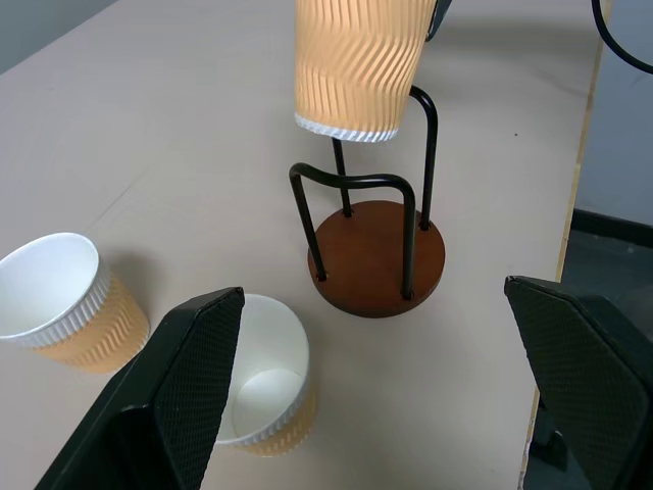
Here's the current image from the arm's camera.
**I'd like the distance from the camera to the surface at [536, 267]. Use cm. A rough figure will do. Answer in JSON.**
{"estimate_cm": 29}

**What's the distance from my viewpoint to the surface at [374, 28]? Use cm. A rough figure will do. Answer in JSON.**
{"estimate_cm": 17}

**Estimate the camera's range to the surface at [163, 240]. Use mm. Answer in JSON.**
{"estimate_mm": 351}

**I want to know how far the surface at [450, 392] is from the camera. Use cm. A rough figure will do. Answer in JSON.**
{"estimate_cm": 25}

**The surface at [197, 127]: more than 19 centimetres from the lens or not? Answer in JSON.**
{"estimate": true}

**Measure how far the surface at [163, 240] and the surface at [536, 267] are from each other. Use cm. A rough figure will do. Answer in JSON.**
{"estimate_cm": 30}

